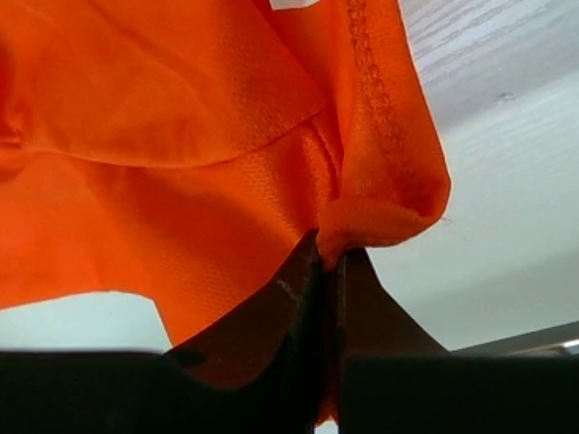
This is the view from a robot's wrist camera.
> Depth ordering question: the spot at pixel (540, 318) in front of the spot at pixel (409, 157) relative to the camera? Answer yes or no.
No.
> Where along the depth axis is the spot at pixel (261, 33), counting from the camera, in m? Leave out the unit.
0.175
> What's the distance from my viewpoint to the spot at pixel (120, 341), in m? Leave out the unit.
0.415
> How far away does the spot at pixel (147, 269) sit from the point where this was shot, in m? Leave out the unit.
0.241
